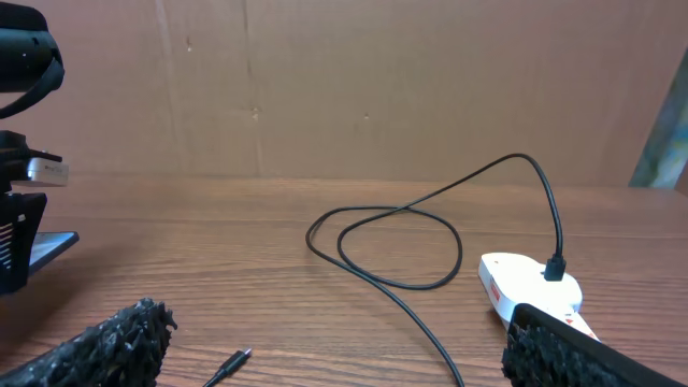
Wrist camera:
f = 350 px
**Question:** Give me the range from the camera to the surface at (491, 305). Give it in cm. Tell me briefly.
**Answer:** About 35 cm.

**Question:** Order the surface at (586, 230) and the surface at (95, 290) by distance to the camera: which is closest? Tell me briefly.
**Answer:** The surface at (95, 290), I think.

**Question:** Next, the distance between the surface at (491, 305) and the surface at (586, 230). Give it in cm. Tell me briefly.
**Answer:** Somewhere around 24 cm.

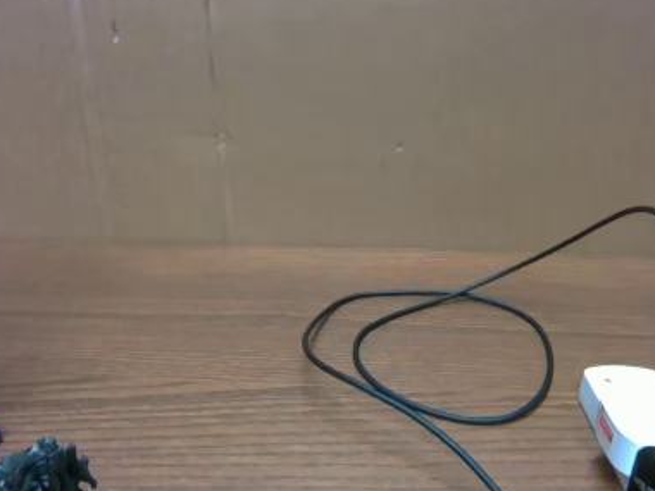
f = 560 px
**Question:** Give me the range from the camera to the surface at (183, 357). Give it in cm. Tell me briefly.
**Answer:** About 45 cm.

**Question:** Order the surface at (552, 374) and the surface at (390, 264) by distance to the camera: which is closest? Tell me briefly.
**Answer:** The surface at (552, 374), I think.

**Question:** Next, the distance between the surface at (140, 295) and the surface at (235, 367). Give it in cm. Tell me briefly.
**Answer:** Somewhere around 16 cm.

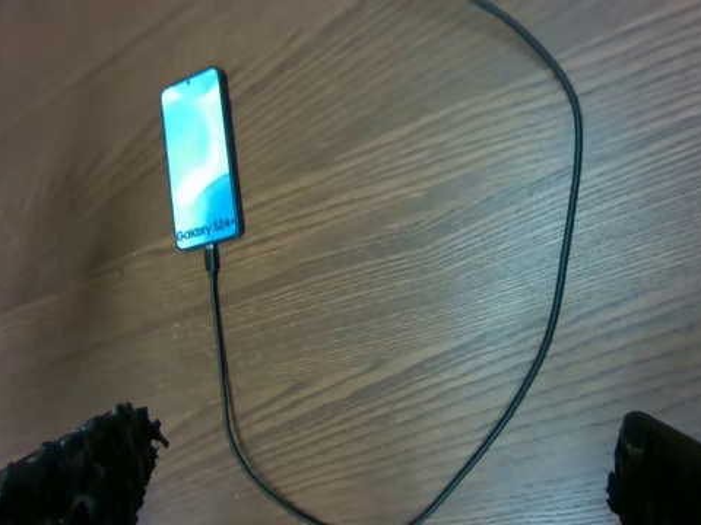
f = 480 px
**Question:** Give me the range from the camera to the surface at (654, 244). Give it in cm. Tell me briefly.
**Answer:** About 28 cm.

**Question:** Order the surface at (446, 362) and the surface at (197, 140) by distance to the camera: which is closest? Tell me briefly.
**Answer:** The surface at (446, 362), I think.

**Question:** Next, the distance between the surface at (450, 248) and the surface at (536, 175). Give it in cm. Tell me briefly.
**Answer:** Somewhere around 8 cm.

